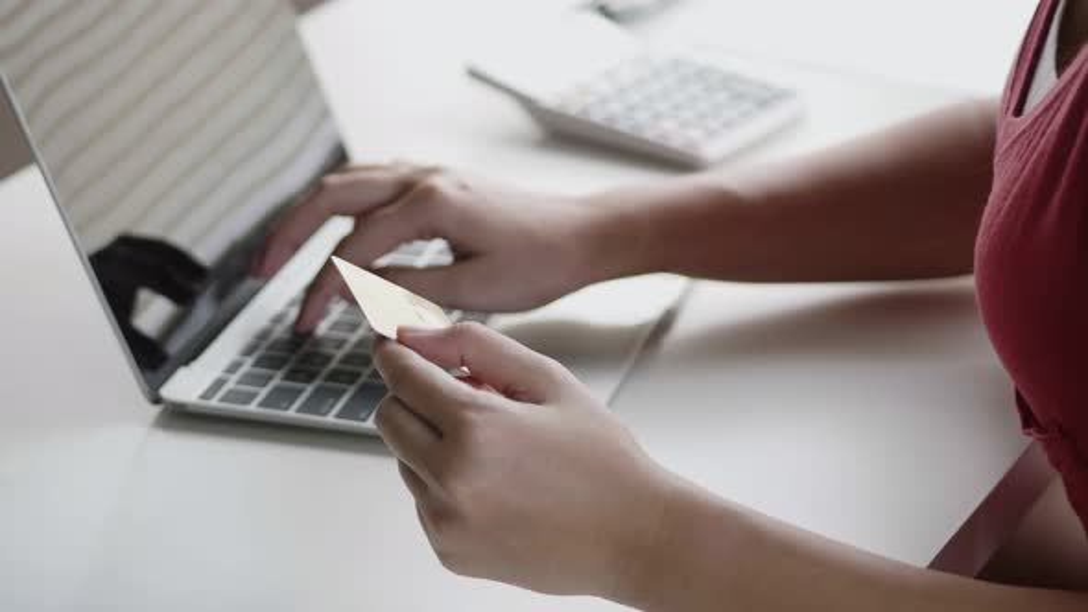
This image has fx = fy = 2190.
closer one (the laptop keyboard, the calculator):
the laptop keyboard
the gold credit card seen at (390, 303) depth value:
95.2 cm
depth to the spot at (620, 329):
110.6 cm
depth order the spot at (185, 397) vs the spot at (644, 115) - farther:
the spot at (644, 115)
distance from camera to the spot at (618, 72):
132.2 cm
